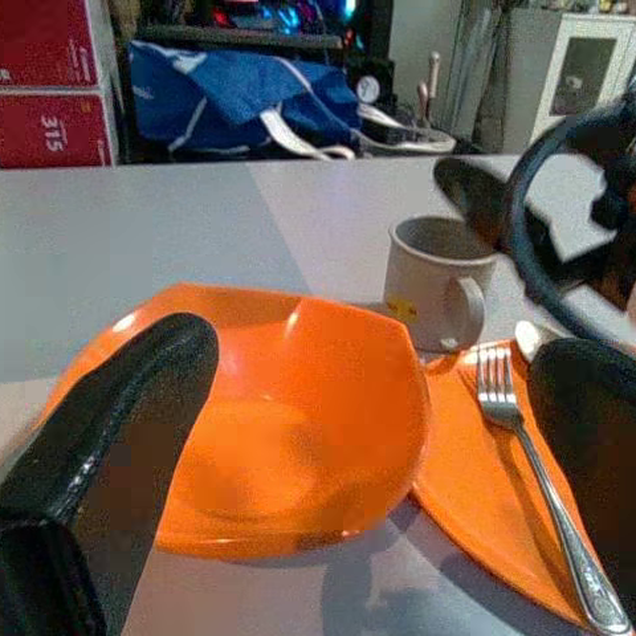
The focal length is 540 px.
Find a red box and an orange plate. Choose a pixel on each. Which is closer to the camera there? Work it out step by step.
Red box: at (37, 129), depth: about 66.3 cm
Orange plate: at (305, 444), depth: about 30.7 cm
Comparison: 30.7 < 66.3
Closer to the camera: orange plate
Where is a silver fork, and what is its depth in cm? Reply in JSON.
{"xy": [497, 398], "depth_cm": 33.9}
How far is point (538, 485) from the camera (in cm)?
28.5
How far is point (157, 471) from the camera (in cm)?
7.9
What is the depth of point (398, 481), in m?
0.229
